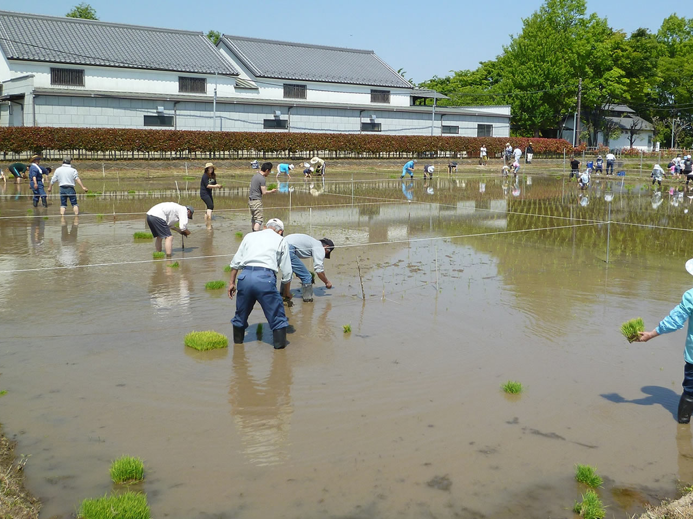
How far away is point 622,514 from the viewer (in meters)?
4.84

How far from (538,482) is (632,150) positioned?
7232 cm

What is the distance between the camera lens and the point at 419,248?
1538 cm

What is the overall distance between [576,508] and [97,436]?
392 centimetres

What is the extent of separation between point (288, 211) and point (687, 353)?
16644 millimetres

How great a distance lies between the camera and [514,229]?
732 inches

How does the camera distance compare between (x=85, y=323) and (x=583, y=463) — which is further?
(x=85, y=323)

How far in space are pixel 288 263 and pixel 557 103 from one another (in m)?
65.8

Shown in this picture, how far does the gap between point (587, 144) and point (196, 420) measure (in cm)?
7609

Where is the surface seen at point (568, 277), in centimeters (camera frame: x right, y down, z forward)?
(405, 32, 1243)

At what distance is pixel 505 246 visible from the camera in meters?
15.7

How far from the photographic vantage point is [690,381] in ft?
20.1

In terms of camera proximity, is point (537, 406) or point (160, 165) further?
point (160, 165)

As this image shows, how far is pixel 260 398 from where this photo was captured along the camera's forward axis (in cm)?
684

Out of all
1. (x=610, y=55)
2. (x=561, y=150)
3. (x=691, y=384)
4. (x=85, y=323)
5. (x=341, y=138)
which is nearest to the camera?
(x=691, y=384)

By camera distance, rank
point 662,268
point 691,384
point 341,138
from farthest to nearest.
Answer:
point 341,138 → point 662,268 → point 691,384

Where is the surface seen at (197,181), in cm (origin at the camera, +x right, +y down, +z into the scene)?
(-777, -405, 3594)

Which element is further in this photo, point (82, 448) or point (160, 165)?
point (160, 165)

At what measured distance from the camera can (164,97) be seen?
4423 centimetres

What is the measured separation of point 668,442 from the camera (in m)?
5.97

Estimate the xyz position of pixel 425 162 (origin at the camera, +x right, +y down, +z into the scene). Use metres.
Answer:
(5.89, -7.23, 51.12)

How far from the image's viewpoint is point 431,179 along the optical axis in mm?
39862

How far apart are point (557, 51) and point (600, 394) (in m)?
67.6
